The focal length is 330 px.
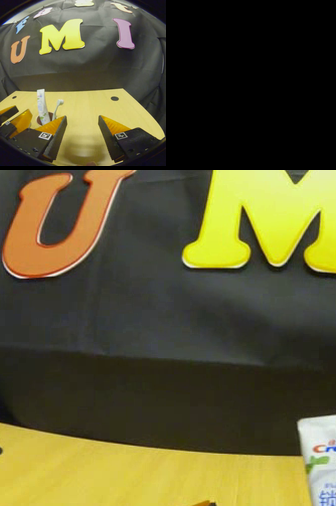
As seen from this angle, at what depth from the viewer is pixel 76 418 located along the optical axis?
1.665 ft

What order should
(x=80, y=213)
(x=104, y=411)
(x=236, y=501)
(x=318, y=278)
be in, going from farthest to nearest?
(x=80, y=213) → (x=104, y=411) → (x=318, y=278) → (x=236, y=501)

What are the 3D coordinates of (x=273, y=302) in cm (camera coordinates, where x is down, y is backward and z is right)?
(-6.2, -45.1, 15.2)

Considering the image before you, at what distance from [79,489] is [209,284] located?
0.373 meters

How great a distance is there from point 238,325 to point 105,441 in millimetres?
300

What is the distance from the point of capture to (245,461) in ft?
1.431

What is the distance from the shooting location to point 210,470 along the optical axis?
16.01 inches

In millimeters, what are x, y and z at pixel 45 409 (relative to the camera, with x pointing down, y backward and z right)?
(128, -523, -226)

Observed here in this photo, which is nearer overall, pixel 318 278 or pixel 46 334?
pixel 318 278

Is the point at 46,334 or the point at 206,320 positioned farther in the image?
the point at 46,334

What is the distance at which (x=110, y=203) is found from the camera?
580 millimetres

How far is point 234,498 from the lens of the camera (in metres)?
0.329

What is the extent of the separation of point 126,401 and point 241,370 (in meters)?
0.186

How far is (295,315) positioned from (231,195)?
26.6 cm

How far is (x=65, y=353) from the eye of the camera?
0.518 m

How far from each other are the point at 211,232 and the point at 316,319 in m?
0.239

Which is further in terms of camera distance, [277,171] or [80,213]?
[80,213]

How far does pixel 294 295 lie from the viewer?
443 millimetres

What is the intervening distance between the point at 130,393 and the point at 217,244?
29.8cm

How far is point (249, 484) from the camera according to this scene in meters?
0.362

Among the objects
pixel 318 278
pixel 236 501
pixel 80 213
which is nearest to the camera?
pixel 236 501

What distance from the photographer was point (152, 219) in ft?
1.786

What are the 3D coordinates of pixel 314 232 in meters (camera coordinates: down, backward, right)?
(-0.201, -0.448, 0.217)
